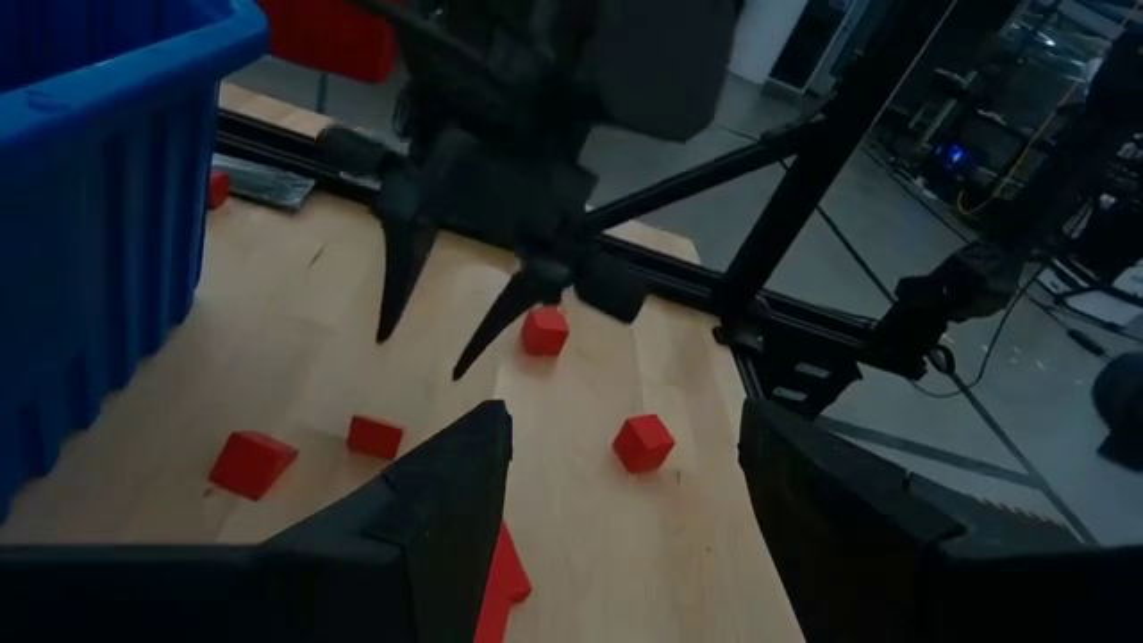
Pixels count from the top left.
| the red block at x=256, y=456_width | 3.3 centimetres. |
